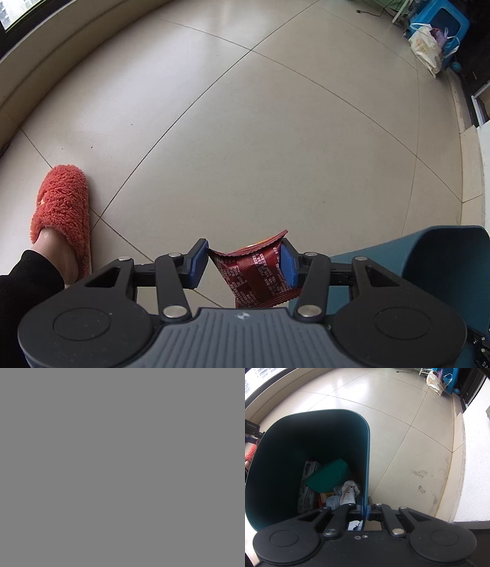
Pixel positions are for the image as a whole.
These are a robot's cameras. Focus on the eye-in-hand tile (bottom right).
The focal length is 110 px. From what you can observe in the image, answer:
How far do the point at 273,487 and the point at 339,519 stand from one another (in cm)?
22.4

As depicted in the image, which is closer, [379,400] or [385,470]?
[385,470]

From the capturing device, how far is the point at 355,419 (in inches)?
5.85

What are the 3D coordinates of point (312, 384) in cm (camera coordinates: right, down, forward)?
(-50.2, -83.0, 73.9)

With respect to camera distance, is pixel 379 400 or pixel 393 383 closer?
pixel 379 400

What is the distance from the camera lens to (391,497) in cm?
41.2

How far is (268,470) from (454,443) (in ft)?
2.684

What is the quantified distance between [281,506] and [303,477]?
110mm

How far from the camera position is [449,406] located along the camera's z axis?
26.87 inches

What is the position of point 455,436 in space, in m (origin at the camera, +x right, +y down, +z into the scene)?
(0.568, -0.233, 0.522)

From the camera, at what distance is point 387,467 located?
454mm

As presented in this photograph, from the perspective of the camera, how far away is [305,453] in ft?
0.853

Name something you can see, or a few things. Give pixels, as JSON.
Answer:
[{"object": "teal trash bin", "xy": [367, 462]}]

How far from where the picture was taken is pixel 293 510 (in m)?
0.250

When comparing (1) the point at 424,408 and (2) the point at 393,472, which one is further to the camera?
(1) the point at 424,408

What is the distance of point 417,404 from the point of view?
2.065 ft

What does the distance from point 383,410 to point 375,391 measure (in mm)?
246

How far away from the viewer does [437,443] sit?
511mm
